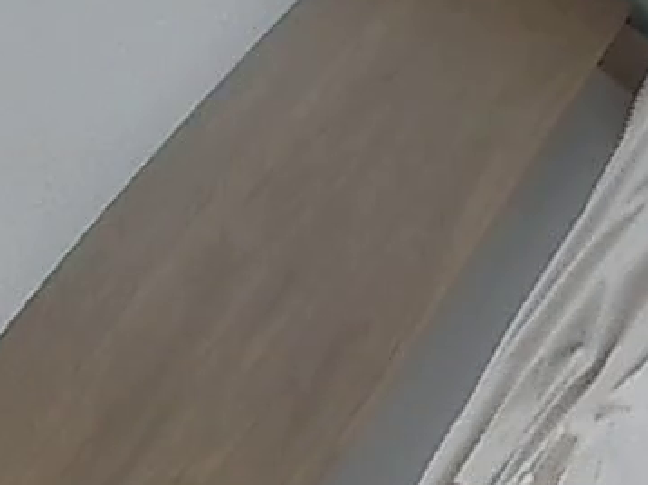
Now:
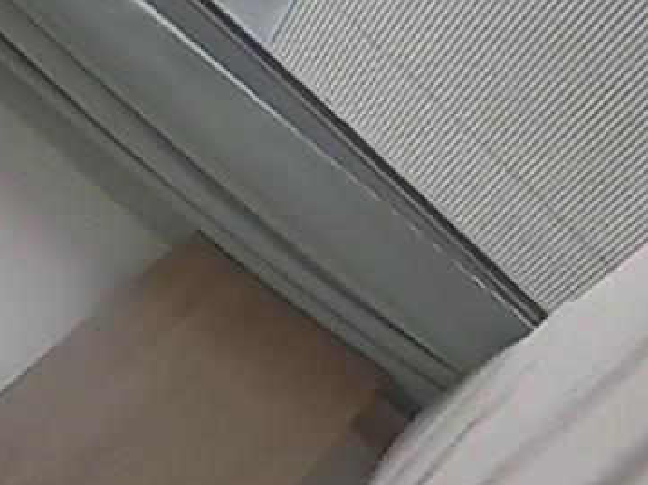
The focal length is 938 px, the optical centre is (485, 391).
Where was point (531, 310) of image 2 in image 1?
out of view
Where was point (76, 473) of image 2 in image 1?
[355, 103]
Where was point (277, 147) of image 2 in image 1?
out of view
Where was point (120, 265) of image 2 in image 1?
out of view
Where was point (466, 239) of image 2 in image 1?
out of view
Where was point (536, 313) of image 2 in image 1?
out of view
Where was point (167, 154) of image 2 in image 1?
out of view
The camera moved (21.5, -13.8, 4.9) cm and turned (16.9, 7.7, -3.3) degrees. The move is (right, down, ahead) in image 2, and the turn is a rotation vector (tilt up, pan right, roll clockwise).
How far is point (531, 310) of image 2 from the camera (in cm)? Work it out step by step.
Match in image 1: out of view, so can't triangulate
Depth by eye ~ 138.7 cm
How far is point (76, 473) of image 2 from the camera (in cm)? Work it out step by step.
Match in image 1: (355, 103)
Lens distortion: too large to triangulate
Depth by eye ~ 117.6 cm
